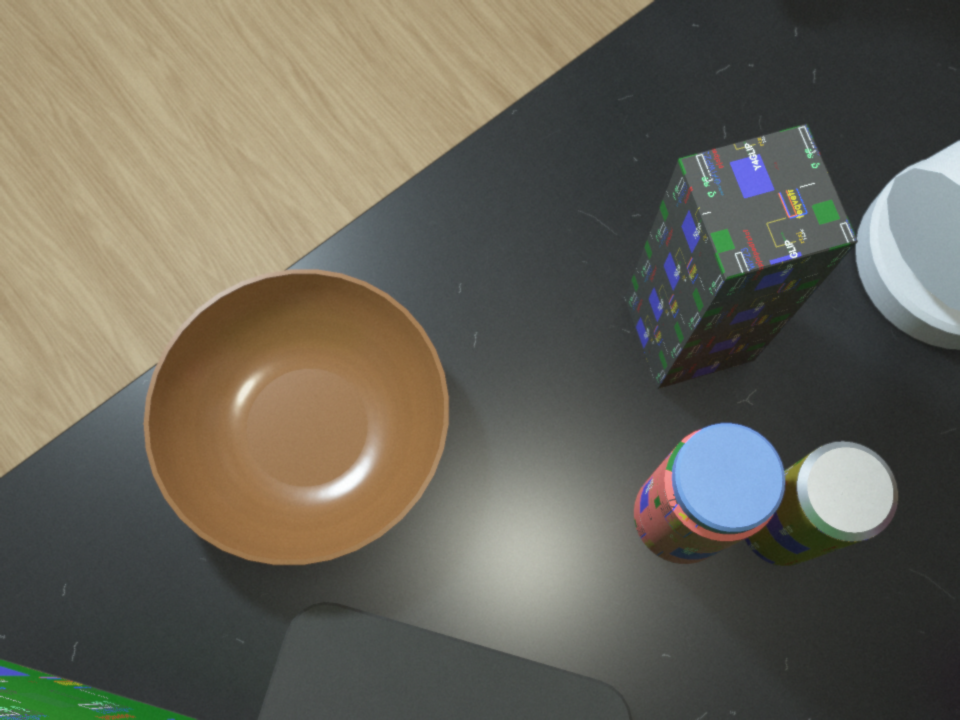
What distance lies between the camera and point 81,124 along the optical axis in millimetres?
1657

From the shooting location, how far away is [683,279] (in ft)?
1.911

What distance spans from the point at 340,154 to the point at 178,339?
102.0 cm

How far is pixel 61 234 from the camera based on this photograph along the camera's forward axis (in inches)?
63.11

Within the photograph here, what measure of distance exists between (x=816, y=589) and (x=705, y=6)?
432mm

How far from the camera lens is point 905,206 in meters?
0.655

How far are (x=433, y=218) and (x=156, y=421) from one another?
23.4cm

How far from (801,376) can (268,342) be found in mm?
358

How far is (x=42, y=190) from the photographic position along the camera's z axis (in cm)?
162.4

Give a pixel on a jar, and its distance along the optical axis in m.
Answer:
[709,494], 0.546 m

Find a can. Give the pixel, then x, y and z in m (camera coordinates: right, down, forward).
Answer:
(828,505), at (0.182, 0.076, 0.553)

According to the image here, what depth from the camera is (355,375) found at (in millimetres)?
707

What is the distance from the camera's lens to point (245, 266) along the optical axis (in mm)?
1589

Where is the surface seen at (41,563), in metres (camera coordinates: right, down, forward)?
(-0.280, 0.130, 0.675)

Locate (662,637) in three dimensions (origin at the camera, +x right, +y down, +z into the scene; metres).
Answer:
(0.114, 0.174, 0.663)

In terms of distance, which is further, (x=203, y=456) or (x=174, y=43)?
(x=174, y=43)

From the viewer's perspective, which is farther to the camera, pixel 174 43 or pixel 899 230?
pixel 174 43

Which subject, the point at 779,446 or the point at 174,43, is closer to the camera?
the point at 779,446

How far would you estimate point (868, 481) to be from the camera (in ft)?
1.826
